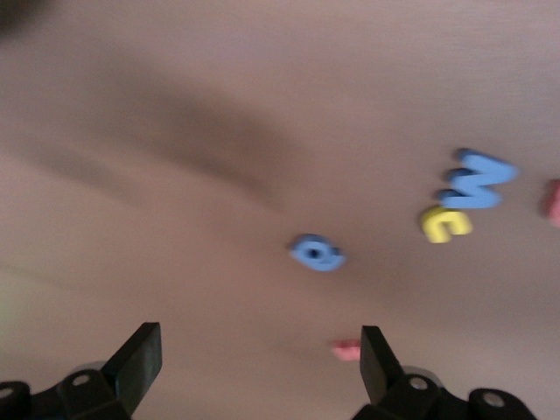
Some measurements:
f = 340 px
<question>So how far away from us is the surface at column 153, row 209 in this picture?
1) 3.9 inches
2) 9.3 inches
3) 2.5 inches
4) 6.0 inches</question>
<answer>2)</answer>
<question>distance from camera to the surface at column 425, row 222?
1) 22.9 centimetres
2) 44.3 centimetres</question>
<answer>1)</answer>
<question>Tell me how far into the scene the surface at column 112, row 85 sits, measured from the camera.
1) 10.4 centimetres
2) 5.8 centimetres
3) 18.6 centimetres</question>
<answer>3)</answer>
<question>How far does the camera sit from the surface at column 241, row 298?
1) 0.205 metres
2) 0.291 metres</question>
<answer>2)</answer>
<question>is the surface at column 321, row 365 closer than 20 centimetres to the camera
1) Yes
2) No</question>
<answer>2)</answer>
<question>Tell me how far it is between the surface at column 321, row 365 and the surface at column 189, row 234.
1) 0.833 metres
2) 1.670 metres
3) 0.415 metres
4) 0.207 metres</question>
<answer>4)</answer>
